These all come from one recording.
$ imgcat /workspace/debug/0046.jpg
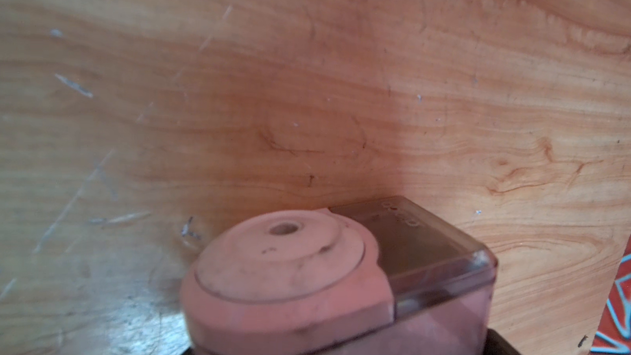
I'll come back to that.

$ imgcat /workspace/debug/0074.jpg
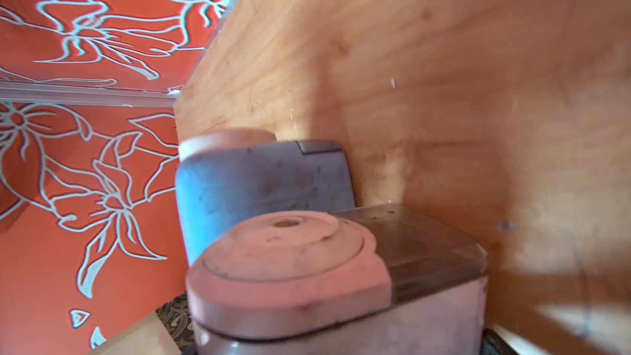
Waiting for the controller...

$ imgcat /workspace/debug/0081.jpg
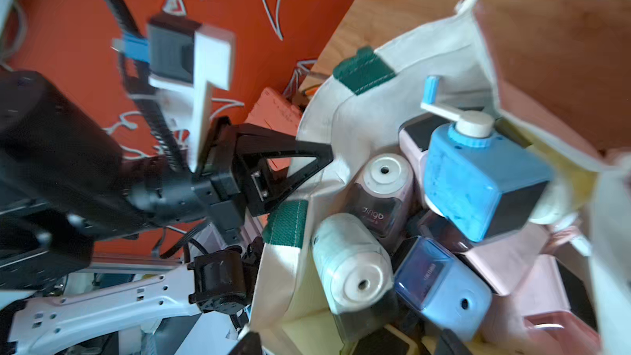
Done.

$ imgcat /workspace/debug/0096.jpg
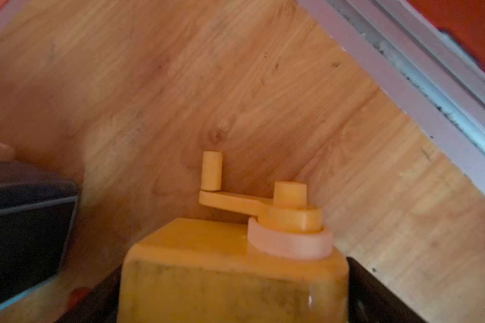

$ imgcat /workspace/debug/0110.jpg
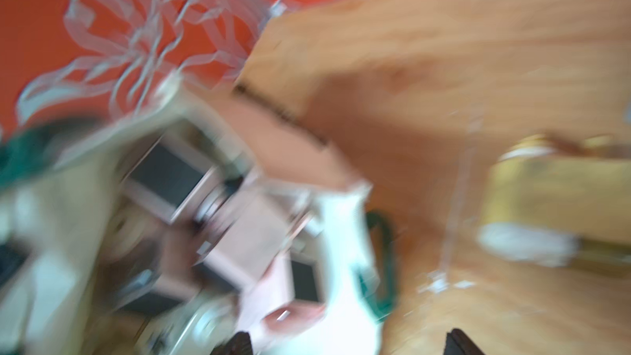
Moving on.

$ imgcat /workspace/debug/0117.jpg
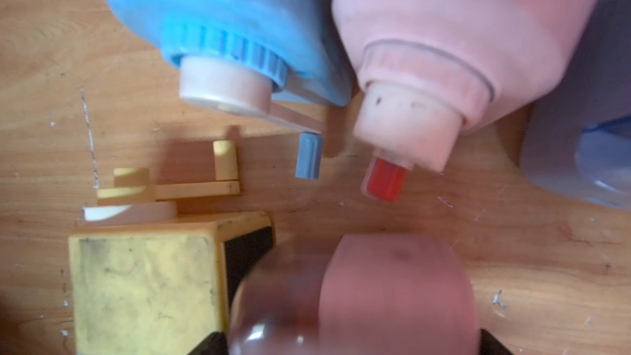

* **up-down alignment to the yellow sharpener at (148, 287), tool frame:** up by 0.5 inches
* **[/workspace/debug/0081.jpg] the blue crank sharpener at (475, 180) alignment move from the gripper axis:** right by 3.3 inches, up by 0.6 inches
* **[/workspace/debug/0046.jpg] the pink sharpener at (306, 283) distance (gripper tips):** 1.8 inches
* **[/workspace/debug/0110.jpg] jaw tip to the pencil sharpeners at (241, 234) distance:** 6.5 inches
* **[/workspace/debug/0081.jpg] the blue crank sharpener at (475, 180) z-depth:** 7.2 inches
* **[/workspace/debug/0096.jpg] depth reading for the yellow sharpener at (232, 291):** 2.6 inches
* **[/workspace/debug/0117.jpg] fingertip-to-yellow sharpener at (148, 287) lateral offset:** left by 3.0 inches
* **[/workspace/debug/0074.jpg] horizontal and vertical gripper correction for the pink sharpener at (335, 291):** left by 0.2 inches, up by 1.6 inches
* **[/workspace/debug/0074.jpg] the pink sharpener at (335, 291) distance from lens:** 2.5 inches
